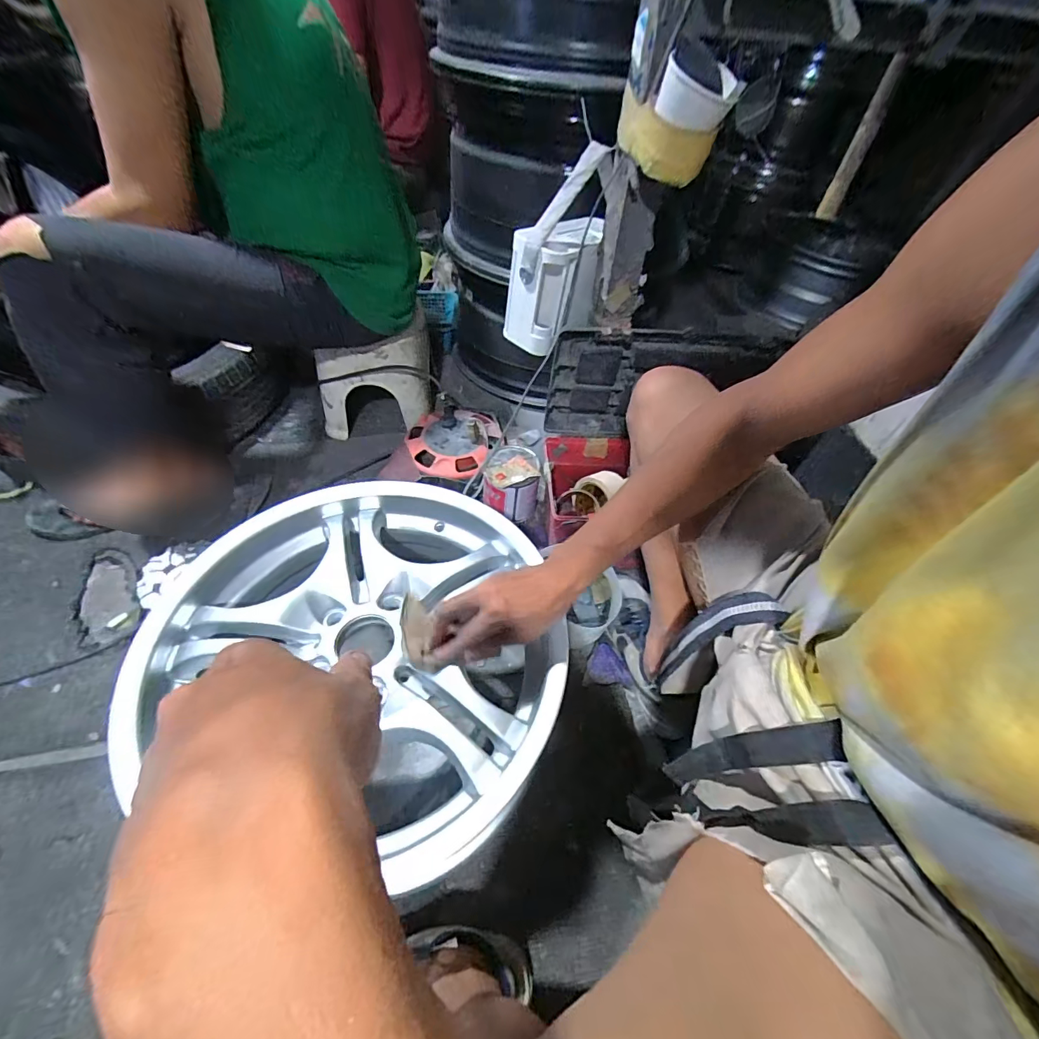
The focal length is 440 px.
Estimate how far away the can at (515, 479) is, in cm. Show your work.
Edges: (517, 444), (517, 524)
Real span ≈ 15.5 cm
Span in pixels = 524 - 444 = 80 px
Depth = focal length * real span / span in pixels = 440 * 15.5 / 80 = 85.2 cm
